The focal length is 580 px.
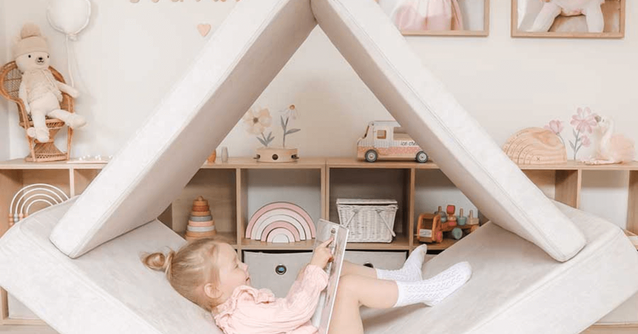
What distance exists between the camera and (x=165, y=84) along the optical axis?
111 inches

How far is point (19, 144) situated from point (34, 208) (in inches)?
12.6

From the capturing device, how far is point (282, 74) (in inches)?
111

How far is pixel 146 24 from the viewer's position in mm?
2816

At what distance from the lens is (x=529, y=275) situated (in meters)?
1.13

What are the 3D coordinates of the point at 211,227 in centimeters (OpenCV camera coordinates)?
(-51, 29, 273)

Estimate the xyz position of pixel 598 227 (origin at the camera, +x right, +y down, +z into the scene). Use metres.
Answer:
(0.54, 0.12, 1.13)

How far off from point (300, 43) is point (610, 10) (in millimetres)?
1835

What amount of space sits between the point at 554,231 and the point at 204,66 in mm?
692

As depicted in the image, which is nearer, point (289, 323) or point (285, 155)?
point (289, 323)

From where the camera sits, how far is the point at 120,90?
2.84 m

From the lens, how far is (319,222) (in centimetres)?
157

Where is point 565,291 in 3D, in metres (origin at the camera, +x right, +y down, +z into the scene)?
(0.45, 0.23, 1.06)

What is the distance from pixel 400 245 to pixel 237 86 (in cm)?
155

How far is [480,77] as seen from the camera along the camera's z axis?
2.81 metres

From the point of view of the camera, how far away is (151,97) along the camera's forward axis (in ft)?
9.30

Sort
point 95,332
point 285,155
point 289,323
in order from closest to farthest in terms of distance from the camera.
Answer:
1. point 95,332
2. point 289,323
3. point 285,155

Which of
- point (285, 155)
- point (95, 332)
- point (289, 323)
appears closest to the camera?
point (95, 332)

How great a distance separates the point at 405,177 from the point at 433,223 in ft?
0.95

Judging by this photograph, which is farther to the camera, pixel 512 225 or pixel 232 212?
pixel 232 212

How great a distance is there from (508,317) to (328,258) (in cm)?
45

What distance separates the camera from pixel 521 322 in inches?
42.2

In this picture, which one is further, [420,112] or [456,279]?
[456,279]
